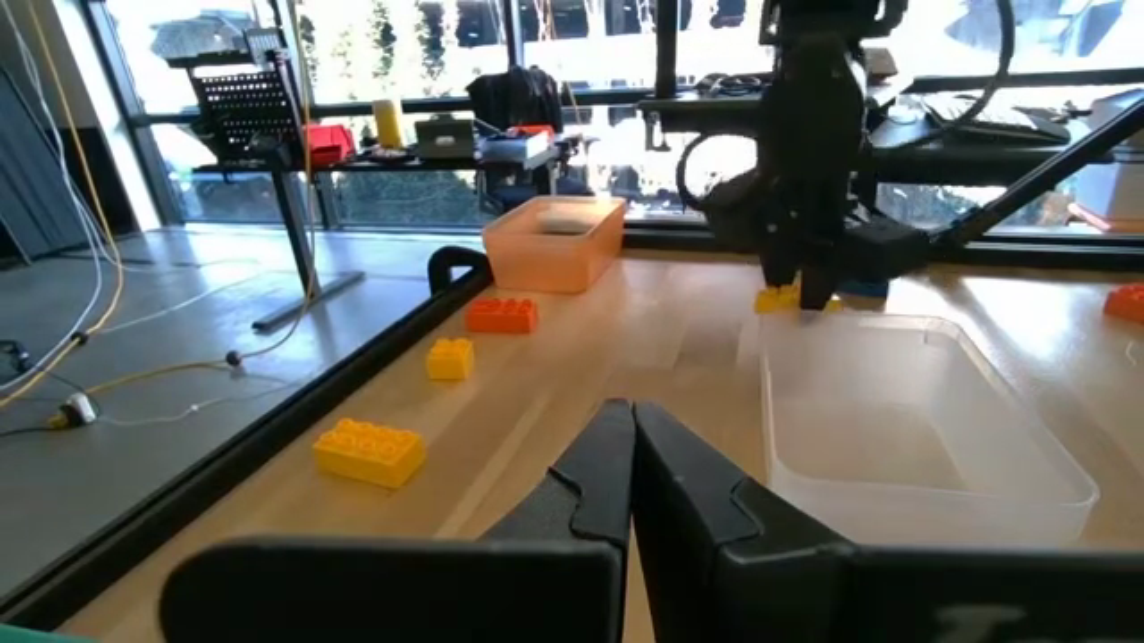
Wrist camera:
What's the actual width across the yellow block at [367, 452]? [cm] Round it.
It measures about 4 centimetres.
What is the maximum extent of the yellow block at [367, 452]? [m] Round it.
Approximately 0.07 metres.
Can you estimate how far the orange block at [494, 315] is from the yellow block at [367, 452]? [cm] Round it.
Close to 23 centimetres.
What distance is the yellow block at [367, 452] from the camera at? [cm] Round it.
Maybe 36 centimetres.
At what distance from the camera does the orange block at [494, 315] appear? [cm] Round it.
56 centimetres, roughly.
